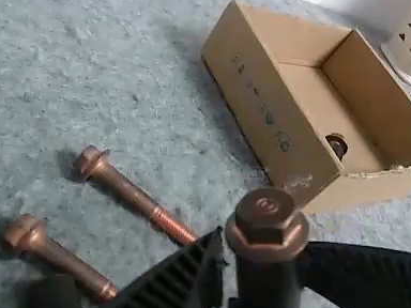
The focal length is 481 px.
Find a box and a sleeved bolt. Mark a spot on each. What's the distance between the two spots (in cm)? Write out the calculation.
Box: at (264, 117), depth ≈ 31.8 cm
Sleeved bolt: at (268, 234), depth ≈ 10.9 cm
Gap in the image plane ≈ 5.0 cm
Depth gap = 31.8 - 10.9 = 20.9 cm
Distance = √(gap in the image plane² + depth gap²) = √(5.0² + 20.9²) = 21.5 cm
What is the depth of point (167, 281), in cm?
10.7
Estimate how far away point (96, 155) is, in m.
0.23
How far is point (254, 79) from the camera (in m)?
0.32
